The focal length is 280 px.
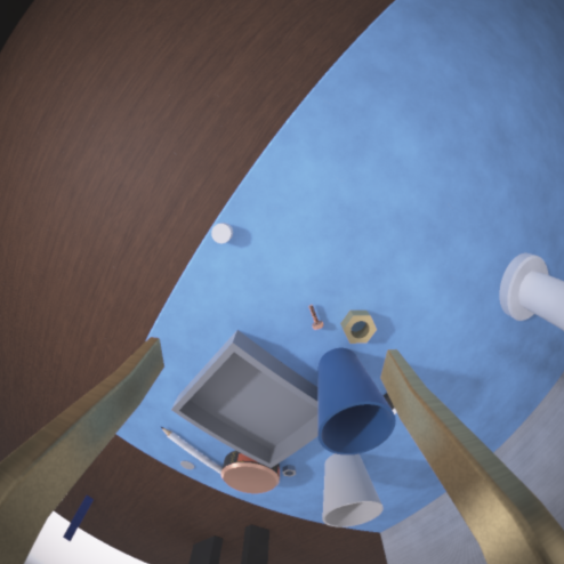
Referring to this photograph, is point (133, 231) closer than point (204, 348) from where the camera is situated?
No

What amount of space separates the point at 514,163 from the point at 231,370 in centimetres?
43.4

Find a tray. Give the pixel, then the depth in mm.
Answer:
(251, 402), 326 mm

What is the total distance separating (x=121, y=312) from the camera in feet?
3.362

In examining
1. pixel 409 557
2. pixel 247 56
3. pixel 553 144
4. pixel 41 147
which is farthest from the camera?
pixel 41 147

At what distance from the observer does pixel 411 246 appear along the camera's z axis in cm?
27.3

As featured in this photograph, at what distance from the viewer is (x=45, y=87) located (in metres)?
0.740

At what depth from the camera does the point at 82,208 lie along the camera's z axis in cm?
90.8

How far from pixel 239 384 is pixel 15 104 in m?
1.732

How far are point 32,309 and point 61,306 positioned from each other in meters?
0.262

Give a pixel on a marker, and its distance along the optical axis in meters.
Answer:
(192, 450), 0.351 meters

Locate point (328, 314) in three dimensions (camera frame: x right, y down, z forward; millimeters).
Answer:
(49, 35, 295)

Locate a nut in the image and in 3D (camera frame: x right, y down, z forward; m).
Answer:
(361, 333), at (0.086, 0.057, 0.292)

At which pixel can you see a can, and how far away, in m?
(249, 474), 0.327 m

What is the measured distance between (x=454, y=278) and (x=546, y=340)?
0.849ft

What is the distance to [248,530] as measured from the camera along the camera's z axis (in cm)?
143.7

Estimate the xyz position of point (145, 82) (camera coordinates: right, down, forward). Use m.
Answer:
(-0.519, -0.742, 0.773)

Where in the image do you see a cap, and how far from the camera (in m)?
[222, 233], 0.261 m

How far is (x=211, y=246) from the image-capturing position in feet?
0.908

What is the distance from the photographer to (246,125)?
0.828 m

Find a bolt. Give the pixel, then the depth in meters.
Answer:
(315, 319), 0.288 meters

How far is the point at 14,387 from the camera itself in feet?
4.045

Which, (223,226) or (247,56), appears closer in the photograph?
(223,226)
